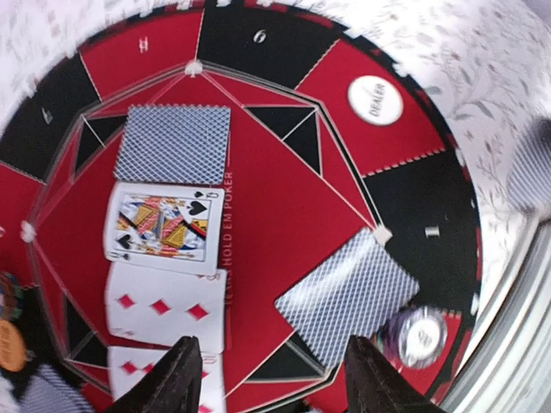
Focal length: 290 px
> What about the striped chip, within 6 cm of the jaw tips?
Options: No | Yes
No
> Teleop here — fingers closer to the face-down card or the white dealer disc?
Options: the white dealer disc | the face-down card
the face-down card
